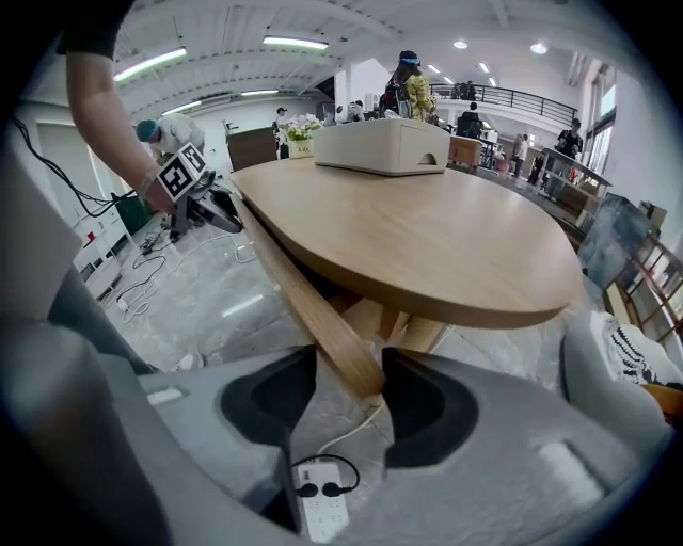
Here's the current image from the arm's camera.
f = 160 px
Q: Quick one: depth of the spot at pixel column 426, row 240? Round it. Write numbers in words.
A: Ten centimetres.
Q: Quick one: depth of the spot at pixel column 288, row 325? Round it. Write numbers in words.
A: Fifty-four centimetres.
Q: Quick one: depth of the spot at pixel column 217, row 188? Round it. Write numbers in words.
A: Twenty-nine centimetres.
